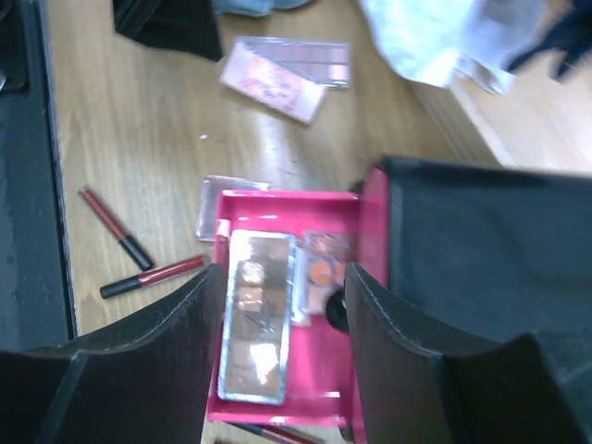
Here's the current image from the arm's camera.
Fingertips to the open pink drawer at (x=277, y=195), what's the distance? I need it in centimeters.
Close to 14.5 cm.
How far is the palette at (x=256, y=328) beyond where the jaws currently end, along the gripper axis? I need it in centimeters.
3.7 cm ahead.
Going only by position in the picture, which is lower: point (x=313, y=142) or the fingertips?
The fingertips are lower in the picture.
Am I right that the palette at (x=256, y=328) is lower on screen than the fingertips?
Yes.
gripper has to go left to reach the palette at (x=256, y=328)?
yes
